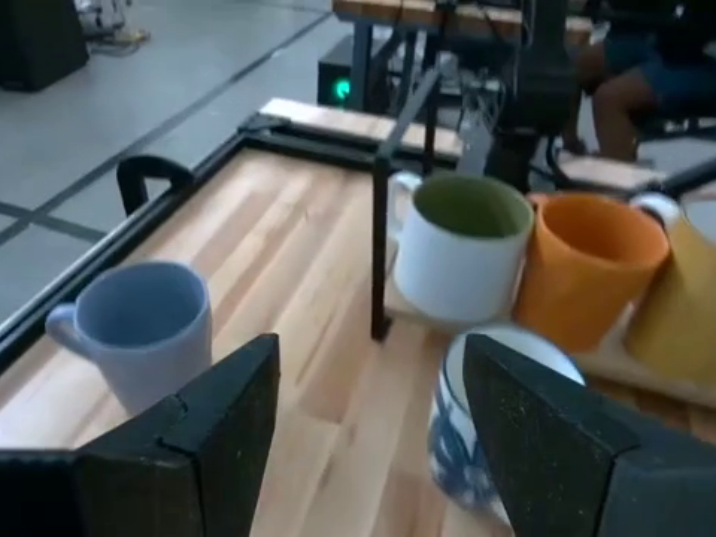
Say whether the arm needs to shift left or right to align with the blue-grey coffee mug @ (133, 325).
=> That's left.
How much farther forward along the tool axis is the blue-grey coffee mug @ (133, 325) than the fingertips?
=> That'd be 9.1 inches.
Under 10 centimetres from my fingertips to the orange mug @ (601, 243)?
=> nope
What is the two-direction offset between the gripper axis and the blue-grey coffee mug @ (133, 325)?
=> Move the gripper 6.4 inches left and 4.2 inches down.
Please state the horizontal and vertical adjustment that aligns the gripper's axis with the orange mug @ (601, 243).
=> To line the gripper up with the orange mug @ (601, 243) in its own frame, it should move 7.8 inches right and 2.0 inches down.
